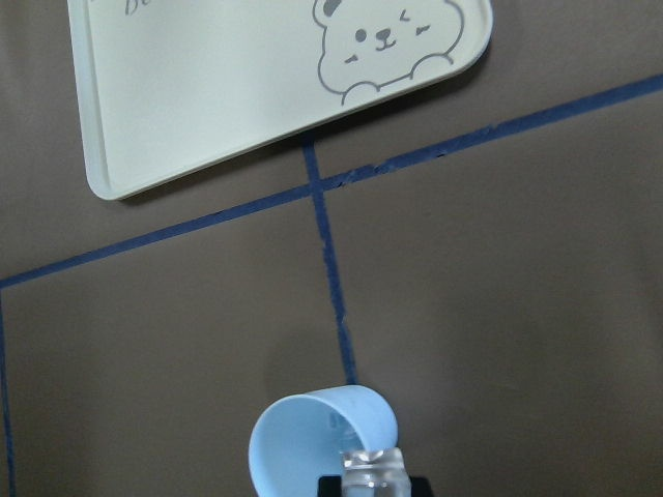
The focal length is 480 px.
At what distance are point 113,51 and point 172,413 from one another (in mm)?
351

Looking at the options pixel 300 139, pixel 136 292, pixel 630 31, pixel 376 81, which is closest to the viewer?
pixel 630 31

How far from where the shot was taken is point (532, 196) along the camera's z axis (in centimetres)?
30.7

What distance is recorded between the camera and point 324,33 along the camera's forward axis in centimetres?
37.4

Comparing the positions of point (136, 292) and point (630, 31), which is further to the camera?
point (136, 292)

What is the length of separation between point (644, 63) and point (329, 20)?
0.22 m

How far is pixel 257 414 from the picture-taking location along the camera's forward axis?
0.38 meters

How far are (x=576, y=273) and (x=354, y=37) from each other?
0.757 feet

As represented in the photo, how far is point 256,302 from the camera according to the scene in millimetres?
387

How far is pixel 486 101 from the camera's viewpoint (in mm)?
322

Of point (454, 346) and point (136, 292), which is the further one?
point (136, 292)

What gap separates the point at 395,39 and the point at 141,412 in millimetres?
379

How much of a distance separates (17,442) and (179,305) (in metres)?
0.26

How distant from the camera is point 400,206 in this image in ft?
1.12

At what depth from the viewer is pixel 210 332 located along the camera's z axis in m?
0.40

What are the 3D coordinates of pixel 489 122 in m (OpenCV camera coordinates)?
(0.105, -0.083, 0.321)

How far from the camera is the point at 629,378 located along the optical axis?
27.9 centimetres

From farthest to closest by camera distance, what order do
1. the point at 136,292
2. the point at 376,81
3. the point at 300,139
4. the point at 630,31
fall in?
the point at 136,292 > the point at 300,139 > the point at 376,81 > the point at 630,31

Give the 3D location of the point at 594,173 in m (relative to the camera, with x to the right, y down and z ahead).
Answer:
(0.160, -0.045, 0.293)

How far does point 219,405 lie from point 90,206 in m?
0.24

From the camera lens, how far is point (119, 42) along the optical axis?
46.9 cm

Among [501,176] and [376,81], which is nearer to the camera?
[501,176]

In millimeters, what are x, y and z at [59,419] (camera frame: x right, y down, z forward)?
(-270, 171, 472)
